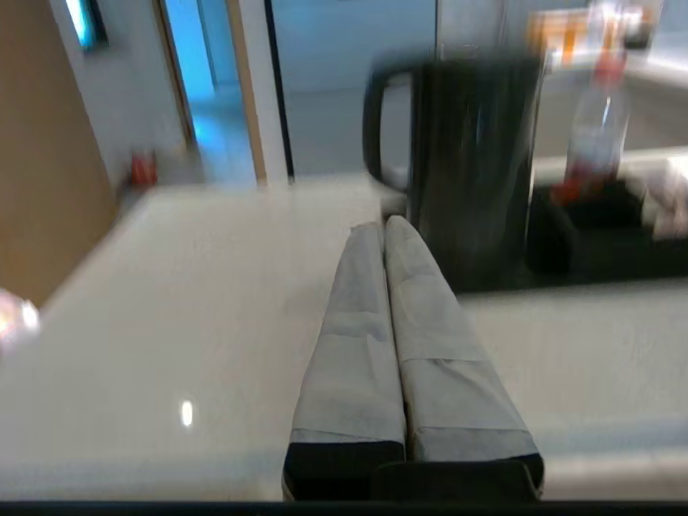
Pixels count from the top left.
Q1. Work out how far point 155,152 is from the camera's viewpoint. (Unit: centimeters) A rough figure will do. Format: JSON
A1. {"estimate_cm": 479}

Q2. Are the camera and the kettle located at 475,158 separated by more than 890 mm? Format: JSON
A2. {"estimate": false}

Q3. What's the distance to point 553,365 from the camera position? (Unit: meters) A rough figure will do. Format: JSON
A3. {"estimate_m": 0.44}

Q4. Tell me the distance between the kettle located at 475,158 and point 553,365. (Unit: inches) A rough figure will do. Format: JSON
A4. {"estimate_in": 9}

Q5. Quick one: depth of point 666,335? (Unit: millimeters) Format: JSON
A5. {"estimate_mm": 464}

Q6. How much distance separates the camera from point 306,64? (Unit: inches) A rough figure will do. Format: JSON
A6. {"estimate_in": 77}

